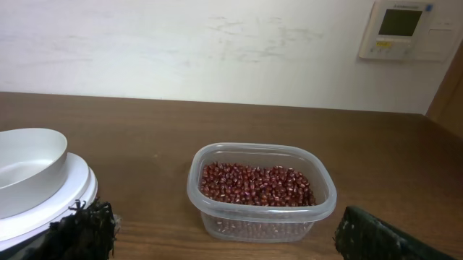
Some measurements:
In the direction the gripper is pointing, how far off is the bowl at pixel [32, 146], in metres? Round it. 0.19 m
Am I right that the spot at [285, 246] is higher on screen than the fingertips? No
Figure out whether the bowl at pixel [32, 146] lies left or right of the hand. Left
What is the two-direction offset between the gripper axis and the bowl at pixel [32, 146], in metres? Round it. 0.26 m to the left; 0.07 m down
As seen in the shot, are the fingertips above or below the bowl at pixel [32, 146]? Below
